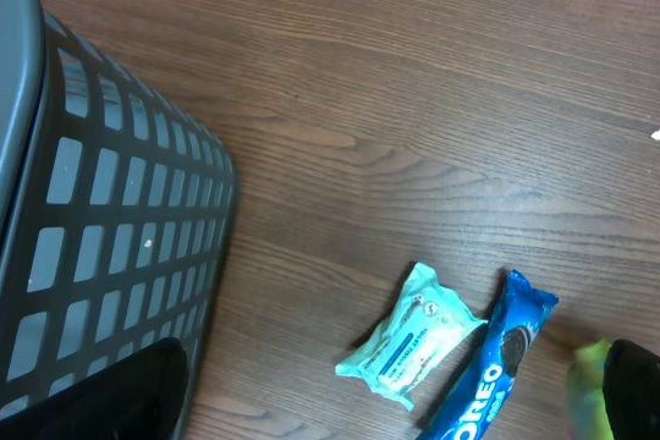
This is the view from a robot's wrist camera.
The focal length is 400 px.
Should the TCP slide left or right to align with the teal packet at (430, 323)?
right

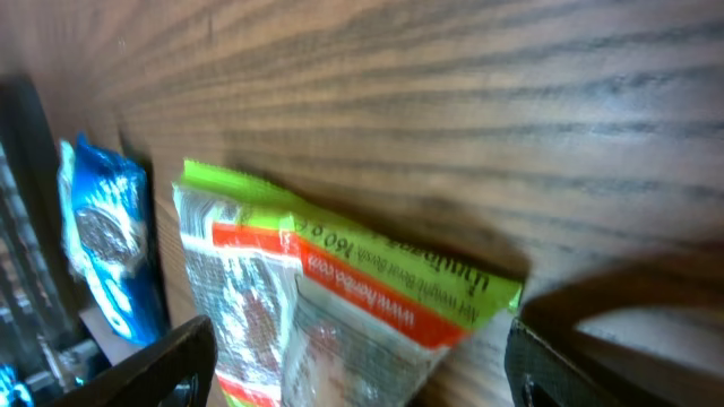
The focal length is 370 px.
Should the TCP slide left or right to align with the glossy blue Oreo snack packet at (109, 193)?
left

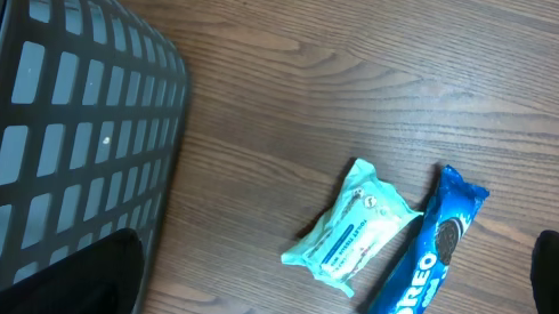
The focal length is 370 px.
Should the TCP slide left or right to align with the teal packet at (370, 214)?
right

